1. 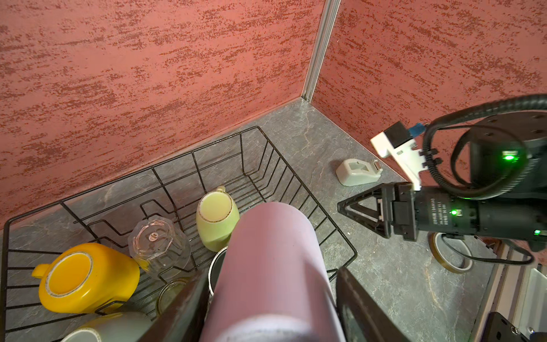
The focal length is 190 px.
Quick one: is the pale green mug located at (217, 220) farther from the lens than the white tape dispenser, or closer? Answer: closer
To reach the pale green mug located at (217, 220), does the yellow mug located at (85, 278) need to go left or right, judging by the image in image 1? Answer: right
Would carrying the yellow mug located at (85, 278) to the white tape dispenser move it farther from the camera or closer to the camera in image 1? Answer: farther
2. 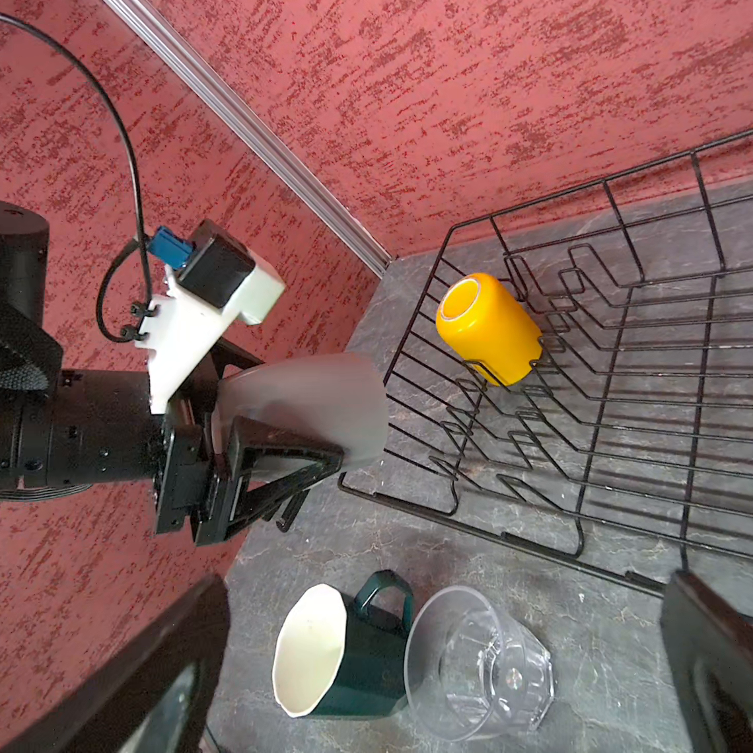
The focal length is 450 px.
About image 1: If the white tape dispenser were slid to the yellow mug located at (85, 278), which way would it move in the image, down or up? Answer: down
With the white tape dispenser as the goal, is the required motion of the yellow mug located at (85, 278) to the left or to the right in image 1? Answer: right
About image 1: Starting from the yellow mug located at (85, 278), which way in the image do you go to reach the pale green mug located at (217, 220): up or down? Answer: up
